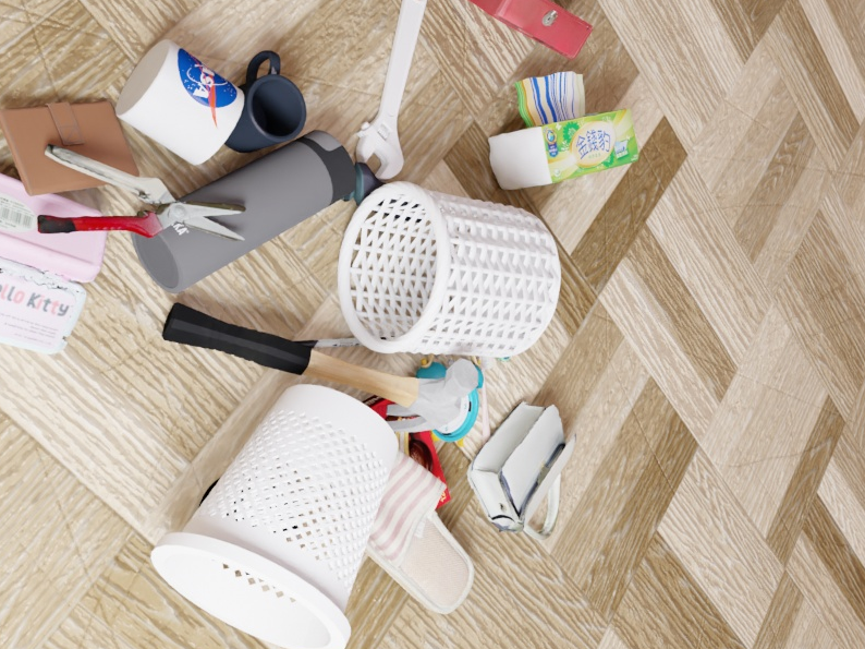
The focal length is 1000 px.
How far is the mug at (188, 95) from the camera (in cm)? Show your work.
Edge pixels: (132, 72), (230, 137)
True span ~ 11.9 cm
Apparent span = sqrt((230 - 132)**2 + (137 - 72)**2) = 118 px
Depth = focal length * true span / apparent span = 1000 * 11.9 / 118 = 100.8 cm
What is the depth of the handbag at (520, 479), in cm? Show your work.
Edge pixels: (533, 405), (503, 531)
True span ~ 16.8 cm
Apparent span = sqrt((533 - 503)**2 + (531 - 405)**2) = 130 px
Depth = focal length * true span / apparent span = 1000 * 16.8 / 130 = 129.2 cm
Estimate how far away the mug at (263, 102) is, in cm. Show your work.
Edge pixels: (266, 50), (265, 148)
True span ~ 10.6 cm
Apparent span = sqrt((266 - 265)**2 + (148 - 50)**2) = 98 px
Depth = focal length * true span / apparent span = 1000 * 10.6 / 98 = 108.2 cm
